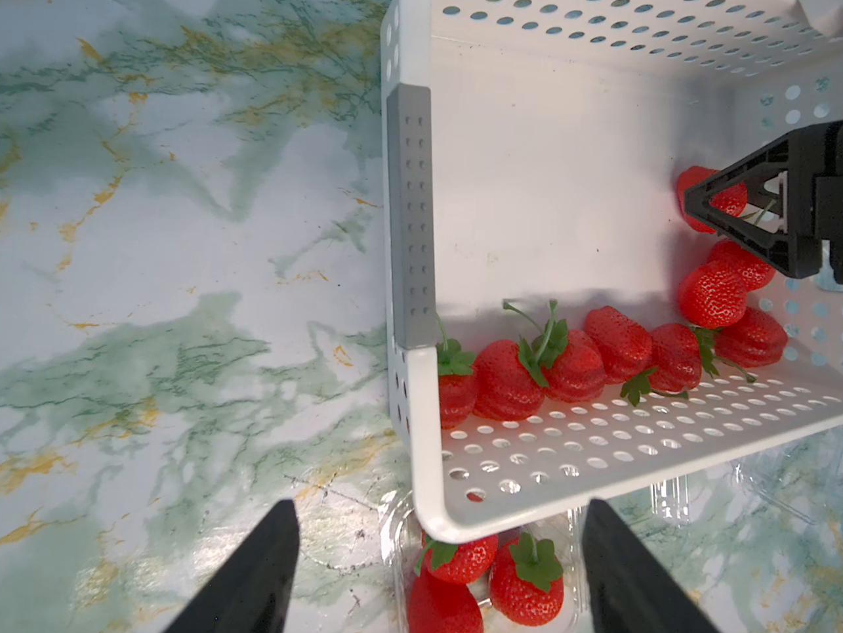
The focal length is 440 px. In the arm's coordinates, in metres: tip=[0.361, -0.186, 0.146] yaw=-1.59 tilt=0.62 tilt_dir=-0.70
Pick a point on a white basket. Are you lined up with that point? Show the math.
White basket: at (531, 209)
Spot straight below the gripper: (319, 386)
Gap right in the image ≈ 0.120 m
Gap up in the image ≈ 0.087 m
Image right, in the arm's axes = (cos(yaw), sin(yaw)) = (cos(-1.59), sin(-1.59)) = (-0.019, -1.000)
Image up, in the arm's axes = (-sin(yaw), cos(yaw)) = (1.000, -0.019)
Move = gap right · image right + gap up · image up = 0.120 · (-0.019, -1.000) + 0.087 · (1.000, -0.019) = (0.085, -0.122) m
New position = tip + move = (0.361, -0.186) + (0.085, -0.122) = (0.446, -0.308) m
Distance to move = √(0.085² + (-0.122)²) = 0.149 m
Lined up (within 0.02 m)? 0.149 ≥ 0.02, so no
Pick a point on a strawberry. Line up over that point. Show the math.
Strawberry: at (527, 586)
Spot straight below the gripper: (319, 386)
Gap right in the image ≈ 0.102 m
Gap up in the image ≈ -0.102 m
Image right, in the arm's axes = (cos(yaw), sin(yaw)) = (cos(-1.59), sin(-1.59)) = (-0.019, -1.000)
Image up, in the arm's axes = (-sin(yaw), cos(yaw)) = (1.000, -0.019)
Move = gap right · image right + gap up · image up = 0.102 · (-0.019, -1.000) + (-0.102) · (1.000, -0.019) = (-0.104, -0.100) m
New position = tip + move = (0.361, -0.186) + (-0.104, -0.100) = (0.257, -0.286) m
Distance to move = √((-0.104)² + (-0.100)²) = 0.144 m
Lined up to begin with (within 0.02 m)? 0.144 ≥ 0.02, so no
